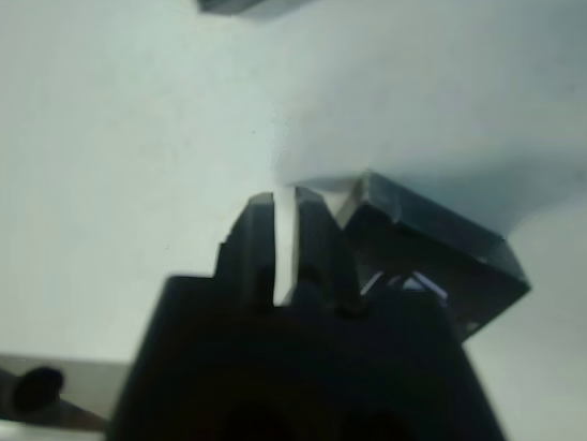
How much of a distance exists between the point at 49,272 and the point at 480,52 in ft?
0.773

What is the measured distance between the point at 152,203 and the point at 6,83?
0.257 ft

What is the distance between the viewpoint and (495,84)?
89mm

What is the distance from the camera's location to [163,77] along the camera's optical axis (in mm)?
111

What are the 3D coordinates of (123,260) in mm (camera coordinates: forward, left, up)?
(166, 91, -21)

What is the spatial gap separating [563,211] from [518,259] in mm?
21

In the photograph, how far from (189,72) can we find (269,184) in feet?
0.156

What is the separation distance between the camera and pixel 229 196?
0.424 ft

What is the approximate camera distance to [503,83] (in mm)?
89

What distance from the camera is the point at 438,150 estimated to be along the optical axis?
0.101 m

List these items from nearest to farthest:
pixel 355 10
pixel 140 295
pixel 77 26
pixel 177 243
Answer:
pixel 355 10, pixel 77 26, pixel 177 243, pixel 140 295

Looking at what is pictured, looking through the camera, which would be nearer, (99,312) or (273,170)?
(273,170)

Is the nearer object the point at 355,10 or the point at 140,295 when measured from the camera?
the point at 355,10

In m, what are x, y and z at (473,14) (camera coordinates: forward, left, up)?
(0.083, -0.047, 0.053)

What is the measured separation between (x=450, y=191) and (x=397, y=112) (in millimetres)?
32

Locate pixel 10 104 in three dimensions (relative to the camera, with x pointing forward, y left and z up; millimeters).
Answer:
(133, 125, 51)

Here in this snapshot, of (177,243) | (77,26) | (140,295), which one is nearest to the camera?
(77,26)

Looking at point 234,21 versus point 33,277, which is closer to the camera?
point 234,21

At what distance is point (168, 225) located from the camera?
0.477 feet

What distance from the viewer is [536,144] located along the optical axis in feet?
0.308

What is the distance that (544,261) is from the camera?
4.34 inches

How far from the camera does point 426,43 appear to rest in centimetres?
8.9

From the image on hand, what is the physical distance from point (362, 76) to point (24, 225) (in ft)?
0.634
